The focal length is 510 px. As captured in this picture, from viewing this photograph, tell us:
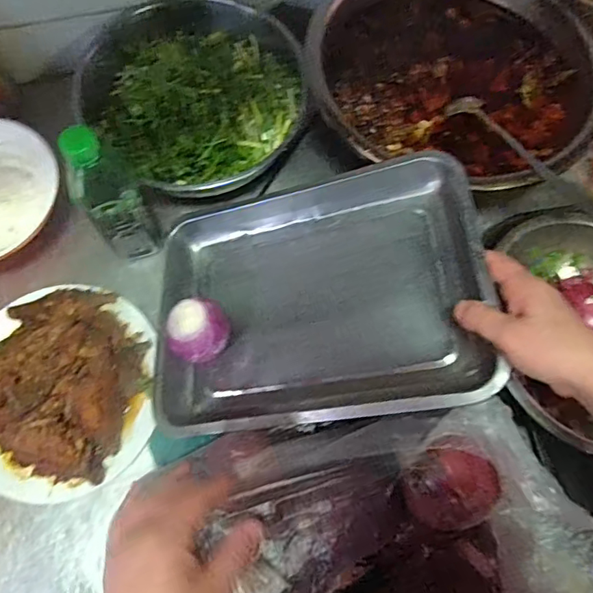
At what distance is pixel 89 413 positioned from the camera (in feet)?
1.669

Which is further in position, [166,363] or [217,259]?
[217,259]

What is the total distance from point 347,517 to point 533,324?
0.204m

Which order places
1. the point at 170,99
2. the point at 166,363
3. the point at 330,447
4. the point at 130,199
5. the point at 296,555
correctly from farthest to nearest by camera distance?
1. the point at 170,99
2. the point at 166,363
3. the point at 130,199
4. the point at 330,447
5. the point at 296,555

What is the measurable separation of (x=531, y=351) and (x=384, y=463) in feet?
0.463

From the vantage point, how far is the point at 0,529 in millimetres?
525

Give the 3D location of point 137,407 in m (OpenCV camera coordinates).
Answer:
(-0.171, 0.118, 0.545)

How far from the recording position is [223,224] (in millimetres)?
607

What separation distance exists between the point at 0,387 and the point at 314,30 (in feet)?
1.714

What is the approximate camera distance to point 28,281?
2.004 feet

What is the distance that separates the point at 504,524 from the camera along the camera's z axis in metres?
0.423

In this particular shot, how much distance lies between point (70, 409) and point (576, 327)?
17.96 inches

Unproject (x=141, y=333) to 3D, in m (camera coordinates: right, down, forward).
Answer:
(-0.174, 0.041, 0.565)

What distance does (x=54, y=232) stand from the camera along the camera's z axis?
2.074 ft

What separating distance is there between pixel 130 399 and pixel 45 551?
0.168 metres

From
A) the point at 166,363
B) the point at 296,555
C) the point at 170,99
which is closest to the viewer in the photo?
the point at 296,555

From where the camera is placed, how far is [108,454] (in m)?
0.526

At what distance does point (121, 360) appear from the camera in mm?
550

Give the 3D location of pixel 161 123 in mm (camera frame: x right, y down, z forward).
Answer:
(-166, -213, 605)

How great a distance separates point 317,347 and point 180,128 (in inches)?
11.79

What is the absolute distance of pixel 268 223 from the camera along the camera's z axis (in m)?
0.603

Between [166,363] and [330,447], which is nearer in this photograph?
[330,447]

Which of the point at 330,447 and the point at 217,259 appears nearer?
the point at 330,447
